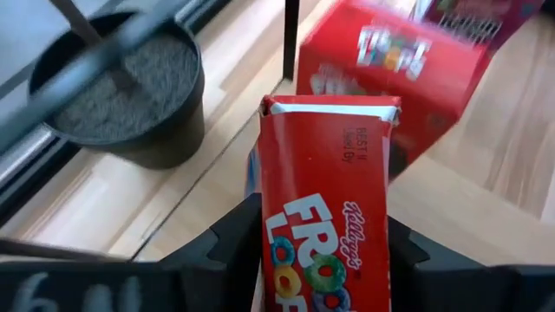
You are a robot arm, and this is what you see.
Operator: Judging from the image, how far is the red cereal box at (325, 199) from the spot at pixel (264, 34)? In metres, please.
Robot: approx. 0.314 m
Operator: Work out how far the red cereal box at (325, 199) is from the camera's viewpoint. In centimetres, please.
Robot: approx. 7.0 cm
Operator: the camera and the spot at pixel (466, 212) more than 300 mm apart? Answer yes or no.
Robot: no
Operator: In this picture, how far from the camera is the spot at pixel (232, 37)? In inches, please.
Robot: approx. 13.2 in
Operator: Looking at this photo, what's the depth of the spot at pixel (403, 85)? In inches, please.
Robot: approx. 4.2 in
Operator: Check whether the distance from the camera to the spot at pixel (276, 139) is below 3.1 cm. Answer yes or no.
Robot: no
